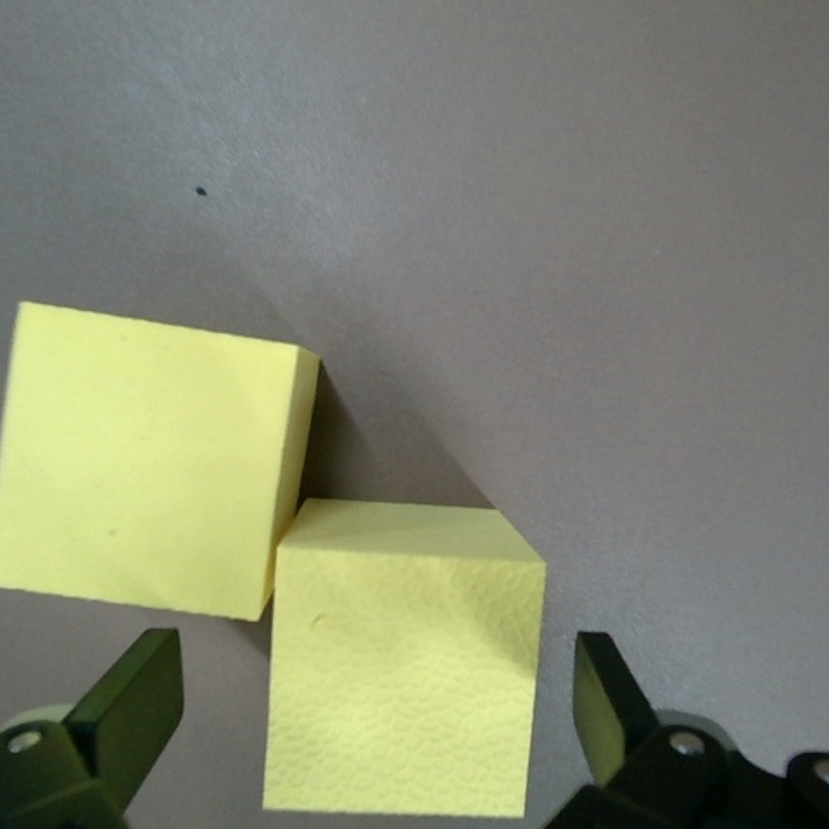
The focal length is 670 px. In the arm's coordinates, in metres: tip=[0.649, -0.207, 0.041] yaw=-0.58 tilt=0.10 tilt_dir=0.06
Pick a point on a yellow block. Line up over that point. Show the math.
Yellow block: pixel (156, 439)
Spot straight below the gripper: (377, 674)
Offset right in the picture ≈ -0.047 m
Offset up in the picture ≈ 0.060 m
Picture right, in the arm's axes = (cos(yaw), sin(yaw)) = (cos(-0.58), sin(-0.58)) = (0.836, -0.548)
Picture up, in the arm's axes = (-sin(yaw), cos(yaw)) = (0.548, 0.836)
Move = offset right × picture right + offset up × picture up = -0.047 × (0.836, -0.548) + 0.060 × (0.548, 0.836) = (-0.006, 0.076) m
New position = tip + move = (0.649, -0.207) + (-0.006, 0.076) = (0.643, -0.131) m
Distance to move = √((-0.006)² + 0.076²) = 0.076 m
Lined up before the move (within 0.02 m)? 0.076 ≥ 0.02, so no
